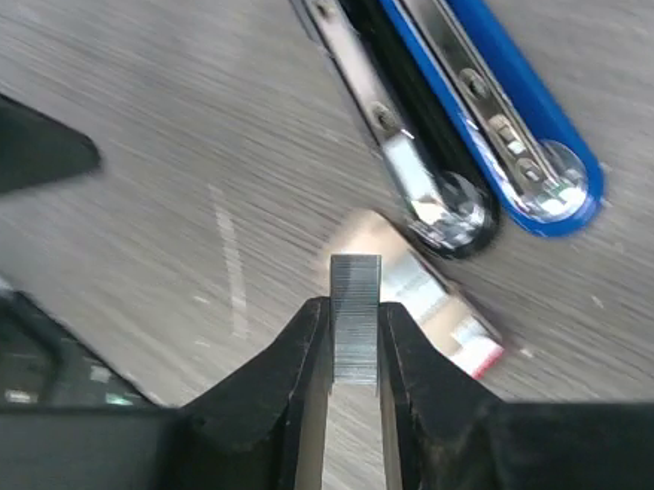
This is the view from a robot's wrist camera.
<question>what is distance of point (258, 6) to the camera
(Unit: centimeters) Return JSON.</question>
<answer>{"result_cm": 29.0}</answer>
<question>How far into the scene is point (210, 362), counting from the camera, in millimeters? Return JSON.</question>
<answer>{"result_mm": 310}</answer>
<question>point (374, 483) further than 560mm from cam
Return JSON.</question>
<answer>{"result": false}</answer>
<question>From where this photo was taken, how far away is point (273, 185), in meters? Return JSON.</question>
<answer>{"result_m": 0.287}</answer>
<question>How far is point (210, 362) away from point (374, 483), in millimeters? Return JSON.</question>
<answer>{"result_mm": 106}</answer>
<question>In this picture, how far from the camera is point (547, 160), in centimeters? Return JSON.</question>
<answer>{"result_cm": 19.3}</answer>
